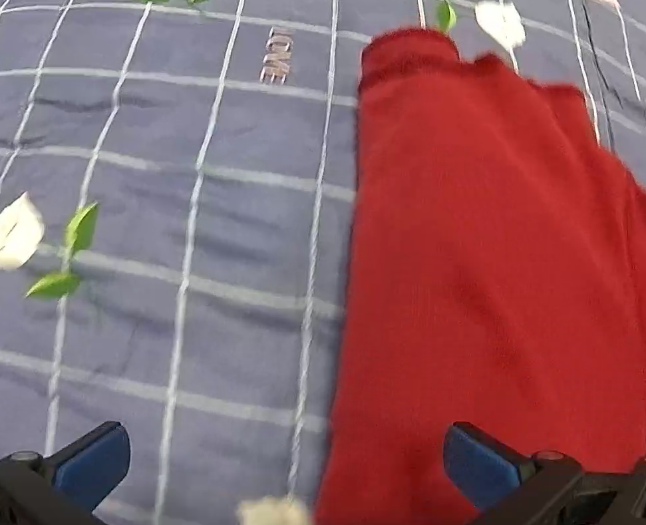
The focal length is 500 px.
1. How much distance separates the camera from the blue checked bedspread at (82, 146)?
Somewhere near 0.289 meters.
2. Which of the red garment at (502, 260) or the surface at (315, 175) is the shorter distance from the camera?
I'd say the red garment at (502, 260).
3. Quick one: the surface at (597, 495) or the surface at (122, 155), which is farther out from the camera?
I'd go with the surface at (122, 155).
4. I want to know how far the surface at (583, 375) is from the surface at (597, 495).
Estimated: 0.157 meters.
5. How far is the surface at (21, 205) to the surface at (315, 175)?
I get 0.189 meters.
6. From the camera, how far is the surface at (21, 205)?
Roughly 0.273 meters.
